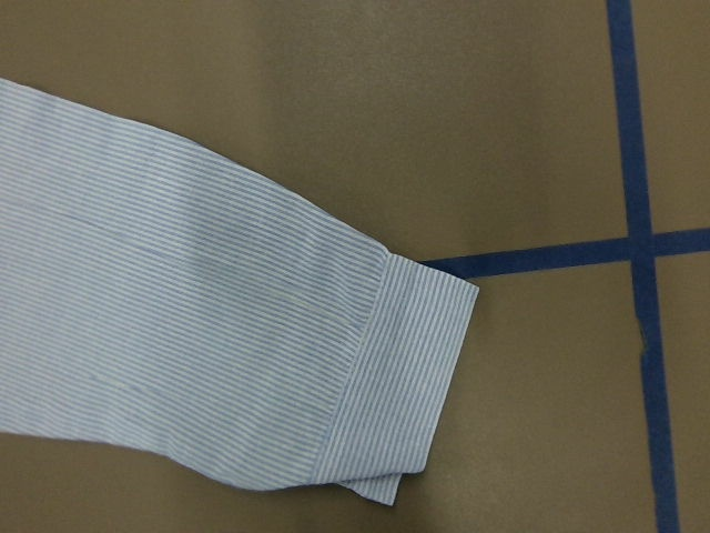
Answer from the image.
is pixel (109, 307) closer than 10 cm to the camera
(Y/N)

N

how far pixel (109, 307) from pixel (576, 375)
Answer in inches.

~8.3 in

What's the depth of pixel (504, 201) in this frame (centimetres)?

Estimated at 22.5 cm.

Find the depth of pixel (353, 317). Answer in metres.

0.222 m, roughly.

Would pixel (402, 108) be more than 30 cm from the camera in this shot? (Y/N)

N

